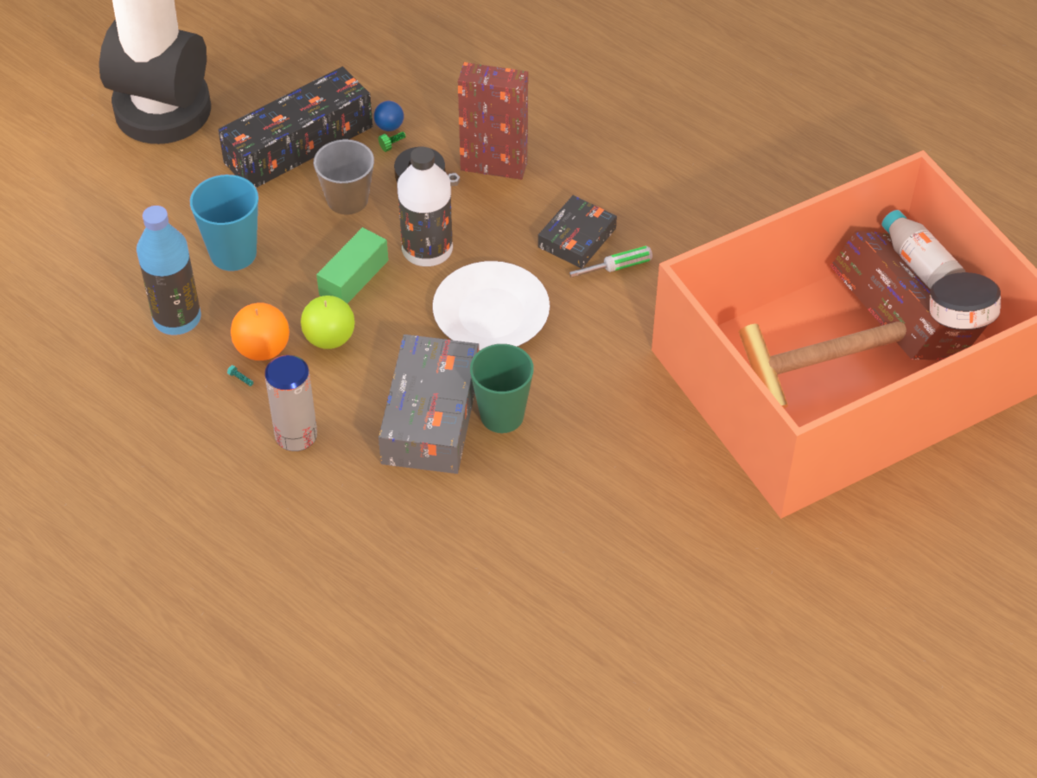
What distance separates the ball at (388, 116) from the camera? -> about 8.9 feet
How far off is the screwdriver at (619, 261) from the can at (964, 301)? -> about 1.5 feet
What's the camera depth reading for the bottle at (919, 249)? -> about 8.1 feet
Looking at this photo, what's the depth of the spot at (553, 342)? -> about 8.3 feet
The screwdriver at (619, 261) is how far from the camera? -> about 8.5 feet
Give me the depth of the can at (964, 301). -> about 7.8 feet
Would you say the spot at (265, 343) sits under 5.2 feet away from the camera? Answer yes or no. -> no
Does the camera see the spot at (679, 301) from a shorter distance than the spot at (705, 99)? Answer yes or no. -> yes
